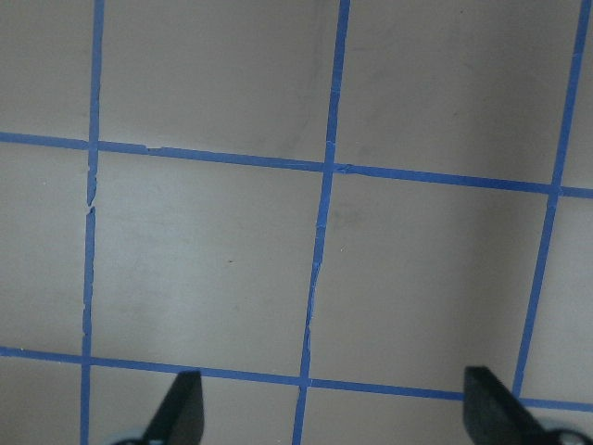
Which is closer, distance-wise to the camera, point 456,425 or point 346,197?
point 346,197

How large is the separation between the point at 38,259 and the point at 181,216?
16.4cm

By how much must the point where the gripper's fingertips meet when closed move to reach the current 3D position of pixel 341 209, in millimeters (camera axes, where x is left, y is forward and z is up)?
(-34, 293, 73)

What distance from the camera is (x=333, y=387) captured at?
48.3 centimetres

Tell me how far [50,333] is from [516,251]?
20.34 inches

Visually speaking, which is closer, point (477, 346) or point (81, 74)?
point (81, 74)

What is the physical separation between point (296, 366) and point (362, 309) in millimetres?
99

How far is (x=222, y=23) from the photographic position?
42.8 centimetres

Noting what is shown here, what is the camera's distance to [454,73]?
43.2cm

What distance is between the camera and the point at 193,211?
455 millimetres

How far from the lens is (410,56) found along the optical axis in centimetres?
43.0

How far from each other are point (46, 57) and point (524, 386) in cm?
61.9

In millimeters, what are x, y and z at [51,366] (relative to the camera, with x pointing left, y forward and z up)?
(277, 482, -161)

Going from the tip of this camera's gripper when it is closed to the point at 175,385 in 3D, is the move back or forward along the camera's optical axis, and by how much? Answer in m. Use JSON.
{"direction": "back", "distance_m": 0.026}

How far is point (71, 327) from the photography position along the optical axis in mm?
475

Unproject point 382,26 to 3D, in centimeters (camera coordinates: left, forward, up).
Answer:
(-8.4, 42.6, 19.6)

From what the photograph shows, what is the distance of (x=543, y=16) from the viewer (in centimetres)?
42.3

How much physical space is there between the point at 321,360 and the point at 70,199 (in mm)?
321

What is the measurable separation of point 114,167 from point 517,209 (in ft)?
1.393

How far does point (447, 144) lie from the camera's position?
443mm

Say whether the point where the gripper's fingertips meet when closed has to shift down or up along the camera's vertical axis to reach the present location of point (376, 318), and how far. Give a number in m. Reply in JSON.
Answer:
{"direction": "down", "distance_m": 0.046}

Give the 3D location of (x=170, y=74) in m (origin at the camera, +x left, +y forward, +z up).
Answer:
(0.128, 0.435, 0.151)

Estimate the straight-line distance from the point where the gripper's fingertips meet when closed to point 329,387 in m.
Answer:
0.347

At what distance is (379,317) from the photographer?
0.471m

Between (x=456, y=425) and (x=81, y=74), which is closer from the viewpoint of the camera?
(x=81, y=74)
